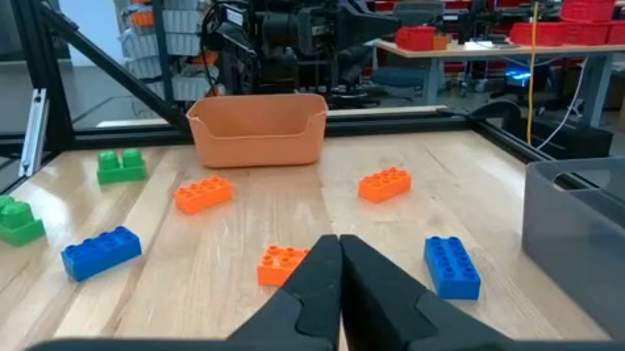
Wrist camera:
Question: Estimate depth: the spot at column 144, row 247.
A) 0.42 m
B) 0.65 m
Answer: A

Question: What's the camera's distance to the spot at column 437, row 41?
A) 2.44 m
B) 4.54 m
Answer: A

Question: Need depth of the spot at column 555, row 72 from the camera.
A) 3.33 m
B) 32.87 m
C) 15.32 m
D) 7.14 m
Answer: A

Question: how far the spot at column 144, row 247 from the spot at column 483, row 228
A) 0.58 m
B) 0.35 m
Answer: B

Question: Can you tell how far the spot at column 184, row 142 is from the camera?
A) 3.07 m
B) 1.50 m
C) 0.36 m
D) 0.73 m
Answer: D

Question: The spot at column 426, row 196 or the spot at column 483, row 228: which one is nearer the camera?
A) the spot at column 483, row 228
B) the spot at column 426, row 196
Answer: A

